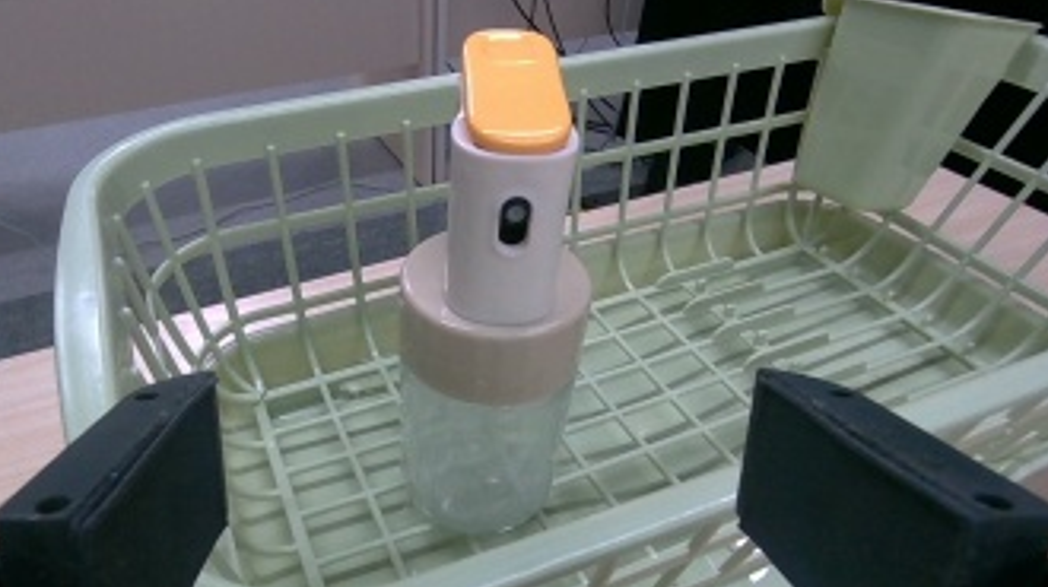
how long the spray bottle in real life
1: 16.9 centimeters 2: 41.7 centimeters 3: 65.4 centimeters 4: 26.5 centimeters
1
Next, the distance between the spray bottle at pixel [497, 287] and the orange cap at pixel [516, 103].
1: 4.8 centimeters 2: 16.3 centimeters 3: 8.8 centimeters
1
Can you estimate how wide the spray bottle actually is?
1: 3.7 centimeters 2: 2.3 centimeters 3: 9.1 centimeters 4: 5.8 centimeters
4
